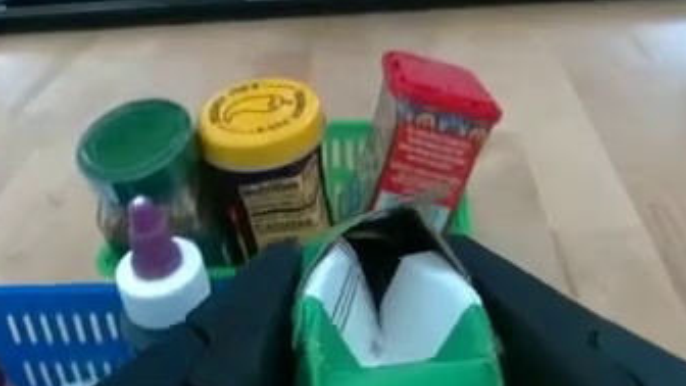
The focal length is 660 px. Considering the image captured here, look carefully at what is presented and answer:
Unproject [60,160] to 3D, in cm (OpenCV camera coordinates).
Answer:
(-19.1, -2.2, 43.5)

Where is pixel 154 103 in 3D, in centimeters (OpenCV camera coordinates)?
(-7.4, -3.5, 25.1)

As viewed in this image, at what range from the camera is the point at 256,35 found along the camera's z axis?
22.44 inches

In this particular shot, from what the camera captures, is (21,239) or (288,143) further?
(21,239)

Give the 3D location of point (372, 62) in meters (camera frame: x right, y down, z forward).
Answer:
(0.022, -0.103, 0.514)

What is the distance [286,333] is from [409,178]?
19.4 cm

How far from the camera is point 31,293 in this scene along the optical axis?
25.4 cm

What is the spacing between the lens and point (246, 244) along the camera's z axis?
0.870ft

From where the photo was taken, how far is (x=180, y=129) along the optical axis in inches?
9.42

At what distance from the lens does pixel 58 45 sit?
0.587 meters

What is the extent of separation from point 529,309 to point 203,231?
188 millimetres

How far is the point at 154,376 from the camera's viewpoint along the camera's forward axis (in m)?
0.062

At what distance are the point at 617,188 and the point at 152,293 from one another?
27.2 centimetres

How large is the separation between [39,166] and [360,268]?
0.395 m

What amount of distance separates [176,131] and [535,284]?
0.583 ft

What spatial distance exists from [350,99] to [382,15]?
5.93 inches

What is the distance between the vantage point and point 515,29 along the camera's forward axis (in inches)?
21.32

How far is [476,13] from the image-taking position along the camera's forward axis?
1.882 ft

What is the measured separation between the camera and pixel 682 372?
6.6 centimetres

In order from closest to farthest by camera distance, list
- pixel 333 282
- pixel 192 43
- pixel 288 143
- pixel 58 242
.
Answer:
pixel 333 282 → pixel 288 143 → pixel 58 242 → pixel 192 43

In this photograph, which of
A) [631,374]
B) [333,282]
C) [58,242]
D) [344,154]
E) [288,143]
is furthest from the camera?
[58,242]

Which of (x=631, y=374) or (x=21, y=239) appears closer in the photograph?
(x=631, y=374)
